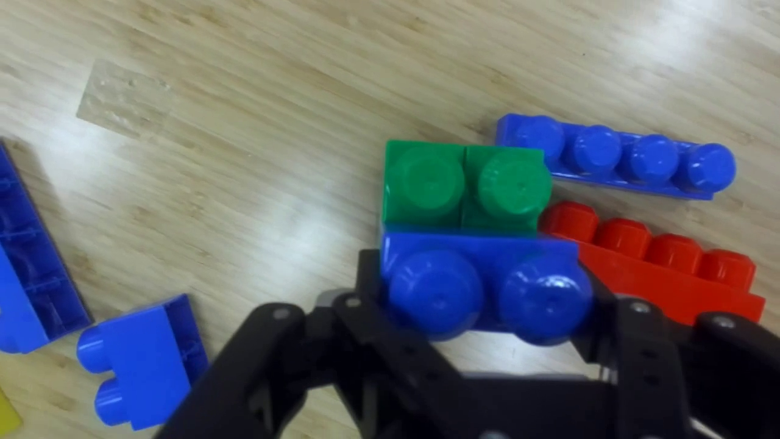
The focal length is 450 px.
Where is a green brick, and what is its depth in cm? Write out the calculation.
Position in the image: (423, 165)
Endpoints: (384, 182), (464, 187)
Apparent size = sqrt((464 - 384)**2 + (187 - 182)**2) = 80 px
Actual size ~ 3.1 cm
Distance = focal length * actual size / apparent size = 450 * 3.1 / 80 = 17.4 cm
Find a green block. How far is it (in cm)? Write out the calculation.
Position in the image: (507, 174)
Endpoints: (466, 186), (551, 192)
Apparent size = sqrt((551 - 466)**2 + (192 - 186)**2) = 85 px
Actual size ~ 3.1 cm
Distance = focal length * actual size / apparent size = 450 * 3.1 / 85 = 16.4 cm
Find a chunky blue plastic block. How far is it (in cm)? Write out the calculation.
Position in the image: (656, 165)
Endpoints: (496, 138), (735, 176)
Apparent size = sqrt((735 - 496)**2 + (176 - 138)**2) = 242 px
Actual size ~ 13.0 cm
Distance = focal length * actual size / apparent size = 450 * 13.0 / 242 = 24.2 cm
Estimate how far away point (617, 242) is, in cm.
25.3
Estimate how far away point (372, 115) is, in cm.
27.1
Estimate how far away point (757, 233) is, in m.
0.283
